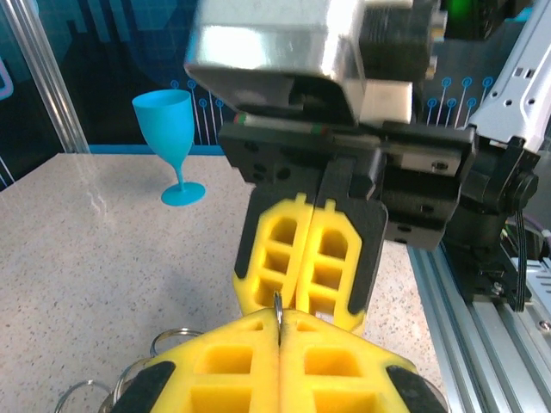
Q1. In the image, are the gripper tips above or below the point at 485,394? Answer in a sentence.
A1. In the image, the gripper tips are above the point at 485,394.

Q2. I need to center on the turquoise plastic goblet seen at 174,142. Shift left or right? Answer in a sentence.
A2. To bring the tool in line with the turquoise plastic goblet seen at 174,142, nudge it left.

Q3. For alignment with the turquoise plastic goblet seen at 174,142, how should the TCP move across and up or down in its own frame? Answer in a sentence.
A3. Aligning the claw with the turquoise plastic goblet seen at 174,142 in the gripper's own frame takes 15.7 cm to the left and 6.7 cm down.

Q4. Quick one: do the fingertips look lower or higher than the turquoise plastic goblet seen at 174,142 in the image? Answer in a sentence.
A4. In the image, the fingertips appear lower than the turquoise plastic goblet seen at 174,142.

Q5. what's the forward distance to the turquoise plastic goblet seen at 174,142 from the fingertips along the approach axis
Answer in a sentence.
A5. In the gripper's forward direction, the gap from the tips to the turquoise plastic goblet seen at 174,142 measures 41.0 cm.

